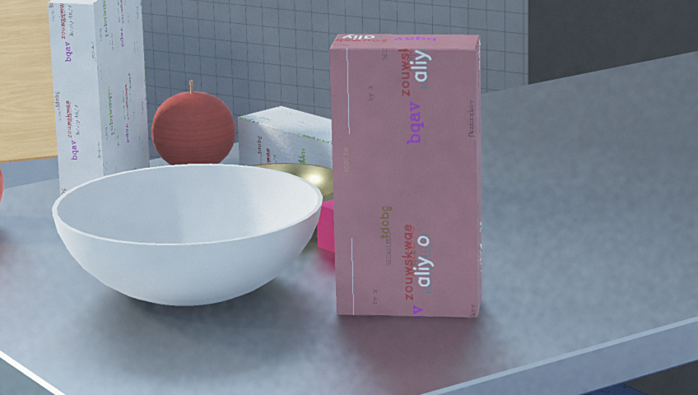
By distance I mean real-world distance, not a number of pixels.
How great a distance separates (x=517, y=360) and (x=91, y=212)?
33.3cm

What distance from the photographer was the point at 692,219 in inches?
61.73

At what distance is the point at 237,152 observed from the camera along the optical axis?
1.759 m

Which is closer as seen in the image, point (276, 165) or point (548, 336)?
point (548, 336)

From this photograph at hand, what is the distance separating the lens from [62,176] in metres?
1.626

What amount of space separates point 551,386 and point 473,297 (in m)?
0.089

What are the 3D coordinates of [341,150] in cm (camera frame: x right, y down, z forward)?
(-0.5, -2.9, 136.5)

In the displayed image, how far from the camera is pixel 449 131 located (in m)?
1.353

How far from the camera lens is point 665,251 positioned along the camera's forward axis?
150.2 centimetres

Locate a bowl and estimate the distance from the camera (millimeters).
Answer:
(188, 219), 1518 millimeters

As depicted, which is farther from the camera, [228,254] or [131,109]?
[131,109]

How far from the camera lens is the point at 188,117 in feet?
5.513

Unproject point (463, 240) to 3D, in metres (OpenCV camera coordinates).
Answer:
(0.071, 0.027, 1.372)

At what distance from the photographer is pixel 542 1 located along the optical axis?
143.83 inches

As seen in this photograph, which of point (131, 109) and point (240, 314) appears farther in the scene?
point (131, 109)

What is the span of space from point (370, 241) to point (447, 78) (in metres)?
0.116

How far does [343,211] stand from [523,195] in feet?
0.942

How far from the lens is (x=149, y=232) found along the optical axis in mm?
1507
